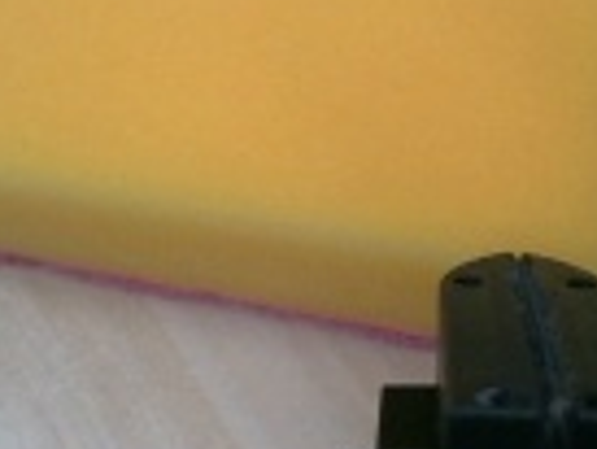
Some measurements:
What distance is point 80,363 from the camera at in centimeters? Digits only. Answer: 14.5
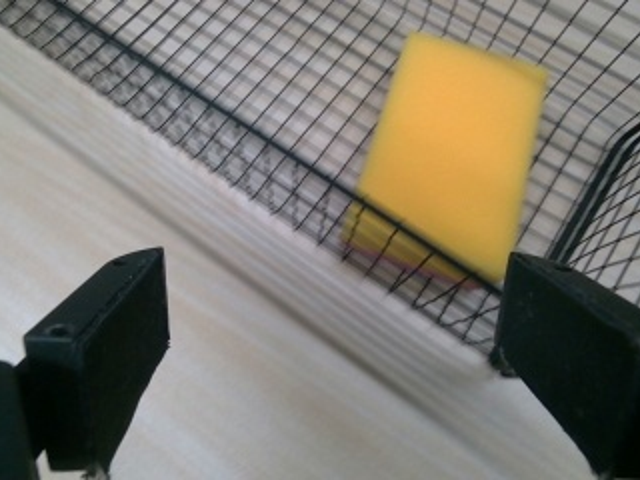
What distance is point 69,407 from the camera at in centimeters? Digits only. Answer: 6.1
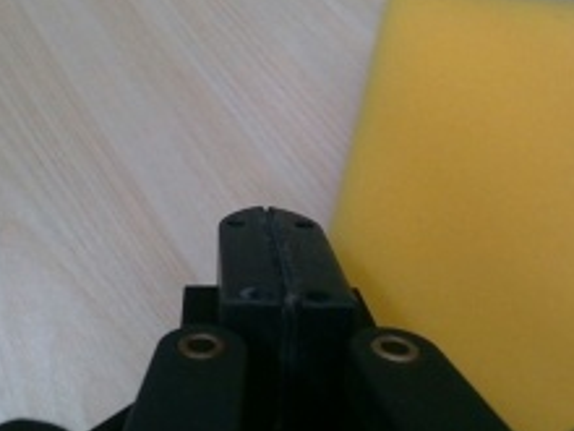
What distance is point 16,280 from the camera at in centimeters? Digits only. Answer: 14.3
